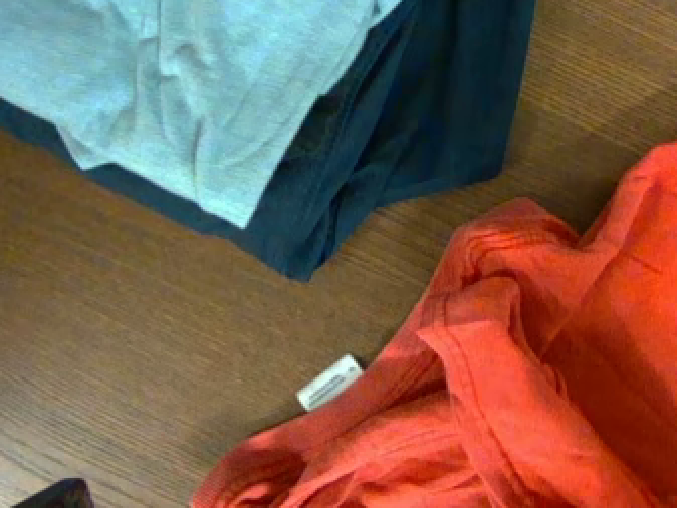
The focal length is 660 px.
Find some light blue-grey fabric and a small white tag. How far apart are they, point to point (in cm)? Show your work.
Light blue-grey fabric: pixel (161, 29), depth: about 23.7 cm
Small white tag: pixel (344, 372), depth: about 31.4 cm
Difference across the image: about 14.8 cm
Depth difference = 31.4 - 23.7 = 7.7 cm
Straight-line distance = sqrt(difference across the image^2 + depth difference^2) = sqrt(14.8^2 + 7.7^2) = 16.7 cm
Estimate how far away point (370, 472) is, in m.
0.307
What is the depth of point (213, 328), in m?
0.316
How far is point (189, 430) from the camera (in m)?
0.319
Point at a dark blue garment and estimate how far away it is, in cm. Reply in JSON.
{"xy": [402, 137], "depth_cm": 28.5}
